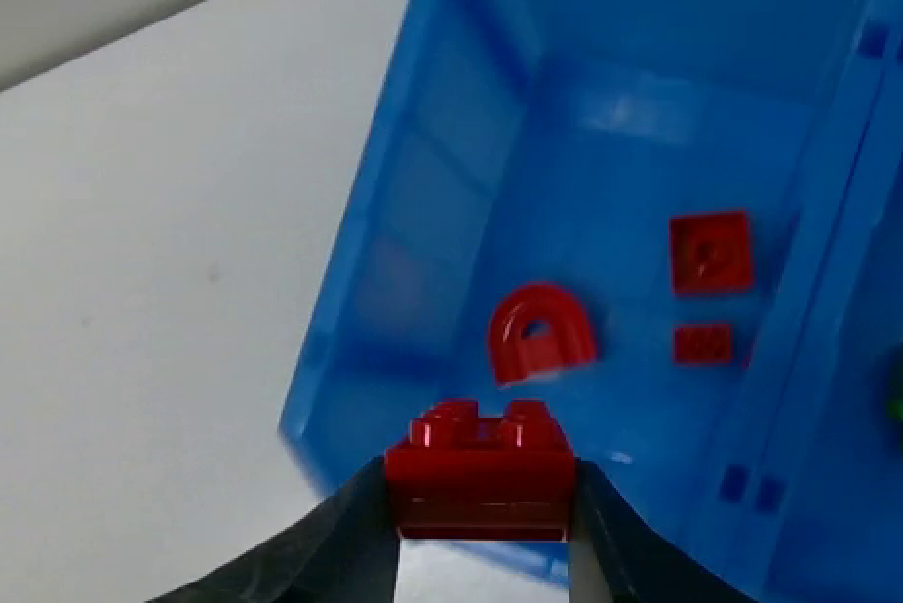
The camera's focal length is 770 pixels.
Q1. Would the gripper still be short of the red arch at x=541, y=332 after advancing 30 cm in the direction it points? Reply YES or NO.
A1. NO

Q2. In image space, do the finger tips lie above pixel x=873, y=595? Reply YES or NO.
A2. YES

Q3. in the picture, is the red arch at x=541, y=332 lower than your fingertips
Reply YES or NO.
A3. NO

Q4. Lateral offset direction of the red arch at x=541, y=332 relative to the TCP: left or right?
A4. right

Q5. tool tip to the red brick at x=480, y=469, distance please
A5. 22 mm

